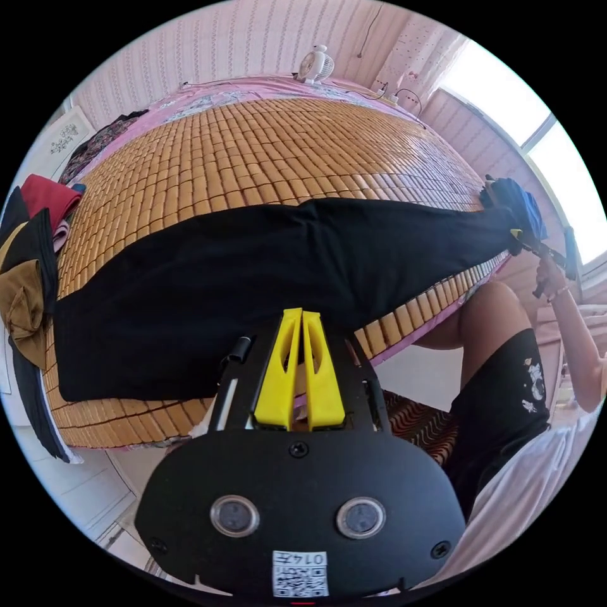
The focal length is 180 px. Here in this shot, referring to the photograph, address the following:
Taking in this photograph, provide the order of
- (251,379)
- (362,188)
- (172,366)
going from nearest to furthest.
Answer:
(251,379) → (172,366) → (362,188)

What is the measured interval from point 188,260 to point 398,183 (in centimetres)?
40.2

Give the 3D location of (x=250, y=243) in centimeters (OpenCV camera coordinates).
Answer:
(-6.2, -7.4, 18.7)

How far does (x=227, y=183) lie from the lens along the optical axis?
222mm

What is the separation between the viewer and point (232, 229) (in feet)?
0.613

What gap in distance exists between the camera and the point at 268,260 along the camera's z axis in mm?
188

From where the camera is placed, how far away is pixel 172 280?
163 millimetres

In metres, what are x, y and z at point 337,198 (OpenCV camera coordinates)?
(0.048, -0.161, 0.230)

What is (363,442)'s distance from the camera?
4.6 centimetres

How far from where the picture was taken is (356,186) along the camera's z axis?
0.259 meters

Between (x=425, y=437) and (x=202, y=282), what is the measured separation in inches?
18.00

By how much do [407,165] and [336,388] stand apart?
532 mm

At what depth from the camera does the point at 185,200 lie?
203 mm

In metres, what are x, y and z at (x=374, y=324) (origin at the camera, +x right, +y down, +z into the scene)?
(0.083, 0.019, 0.201)

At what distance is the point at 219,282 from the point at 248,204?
0.410 feet

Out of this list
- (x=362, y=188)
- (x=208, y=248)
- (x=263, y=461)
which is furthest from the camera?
(x=362, y=188)

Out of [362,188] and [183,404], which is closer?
[183,404]

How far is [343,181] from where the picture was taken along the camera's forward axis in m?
0.259

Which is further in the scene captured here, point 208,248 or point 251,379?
point 208,248

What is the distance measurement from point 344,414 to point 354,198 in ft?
0.927

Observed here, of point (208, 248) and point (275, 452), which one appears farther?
point (208, 248)

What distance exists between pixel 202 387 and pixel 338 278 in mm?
189

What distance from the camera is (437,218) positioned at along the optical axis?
272 millimetres
